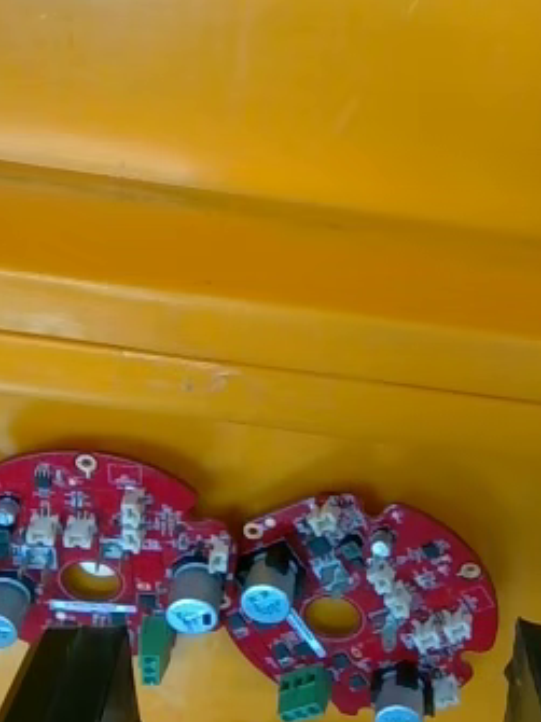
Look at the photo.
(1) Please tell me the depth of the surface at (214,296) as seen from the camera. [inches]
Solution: Maybe 7.2 in.
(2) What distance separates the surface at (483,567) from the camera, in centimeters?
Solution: About 27.0 cm.
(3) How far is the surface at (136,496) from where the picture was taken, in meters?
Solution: The surface at (136,496) sits about 0.265 m away.
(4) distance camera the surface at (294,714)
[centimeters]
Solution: Somewhere near 29.8 cm.
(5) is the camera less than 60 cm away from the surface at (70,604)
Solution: Yes
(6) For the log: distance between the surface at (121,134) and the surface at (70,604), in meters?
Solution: Just about 0.157 m.
